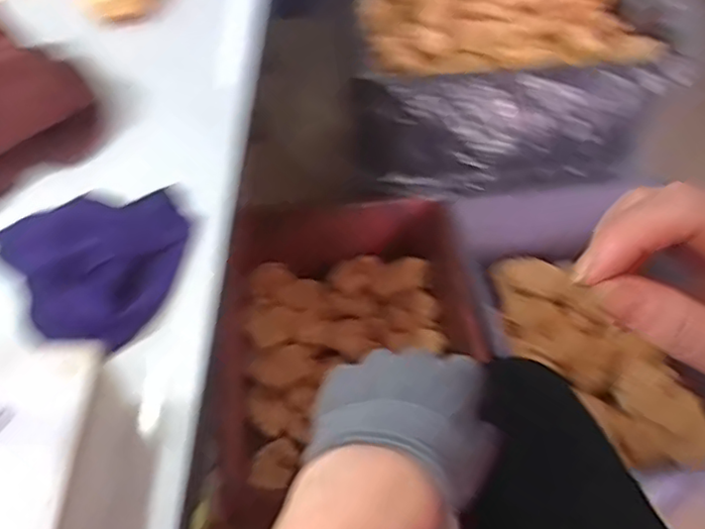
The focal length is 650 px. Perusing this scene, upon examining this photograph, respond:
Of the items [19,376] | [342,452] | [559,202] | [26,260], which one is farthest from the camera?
[559,202]

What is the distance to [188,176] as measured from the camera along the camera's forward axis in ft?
1.675

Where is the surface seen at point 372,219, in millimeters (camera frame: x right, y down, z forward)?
(35, -86, 1247)

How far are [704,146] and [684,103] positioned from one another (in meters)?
0.160

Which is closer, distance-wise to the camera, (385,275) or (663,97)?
(663,97)

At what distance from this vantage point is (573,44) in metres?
1.174

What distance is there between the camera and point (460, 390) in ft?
1.076

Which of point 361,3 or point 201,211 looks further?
point 361,3

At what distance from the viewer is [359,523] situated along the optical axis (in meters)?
0.257

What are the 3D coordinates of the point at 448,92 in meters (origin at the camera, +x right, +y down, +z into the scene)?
(0.154, -0.282, 1.078)

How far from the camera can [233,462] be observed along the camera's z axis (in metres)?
1.046

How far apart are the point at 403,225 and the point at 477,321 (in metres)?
0.301

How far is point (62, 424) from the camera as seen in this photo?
1.056 ft

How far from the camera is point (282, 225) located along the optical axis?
123.8cm

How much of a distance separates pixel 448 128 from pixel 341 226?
0.278 metres

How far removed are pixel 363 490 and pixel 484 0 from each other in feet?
3.888

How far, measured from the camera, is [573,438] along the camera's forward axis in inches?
28.02

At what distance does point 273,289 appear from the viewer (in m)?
1.249

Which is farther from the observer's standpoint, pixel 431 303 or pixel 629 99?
pixel 431 303

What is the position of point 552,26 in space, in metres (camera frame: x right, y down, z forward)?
(0.363, -0.437, 1.223)

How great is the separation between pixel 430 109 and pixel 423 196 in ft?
0.637

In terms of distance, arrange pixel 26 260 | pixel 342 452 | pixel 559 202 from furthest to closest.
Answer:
pixel 559 202 → pixel 26 260 → pixel 342 452

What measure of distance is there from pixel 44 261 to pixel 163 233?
0.282ft
